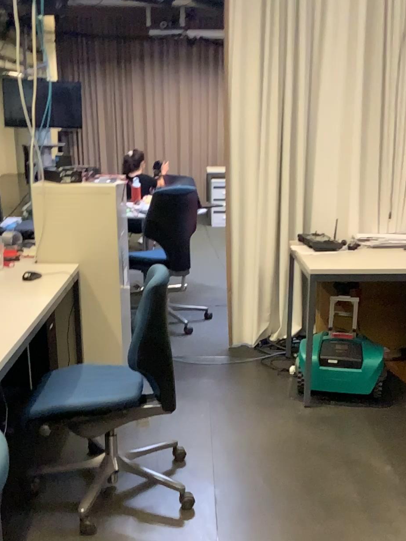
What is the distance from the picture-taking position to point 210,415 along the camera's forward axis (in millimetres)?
3484

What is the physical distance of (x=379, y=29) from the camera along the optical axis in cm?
412

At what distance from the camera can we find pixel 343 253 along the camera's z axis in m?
3.84

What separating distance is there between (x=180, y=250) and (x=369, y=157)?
4.42 feet

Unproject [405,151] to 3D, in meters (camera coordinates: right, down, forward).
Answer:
(1.21, -0.71, 4.27)

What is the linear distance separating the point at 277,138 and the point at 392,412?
1.73 meters

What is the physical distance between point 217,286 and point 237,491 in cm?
221

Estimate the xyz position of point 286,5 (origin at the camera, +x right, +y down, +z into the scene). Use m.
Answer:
(0.47, -1.48, 4.09)

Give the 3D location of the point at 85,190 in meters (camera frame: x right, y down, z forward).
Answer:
(-0.57, -0.39, 3.49)

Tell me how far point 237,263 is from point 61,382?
6.15ft

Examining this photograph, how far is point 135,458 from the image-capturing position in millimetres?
2967

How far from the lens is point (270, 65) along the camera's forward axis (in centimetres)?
414

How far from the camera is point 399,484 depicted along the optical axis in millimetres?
2801

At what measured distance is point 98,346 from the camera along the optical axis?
3657mm

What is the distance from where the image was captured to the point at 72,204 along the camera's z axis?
3531mm

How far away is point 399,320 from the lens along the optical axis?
4384 mm
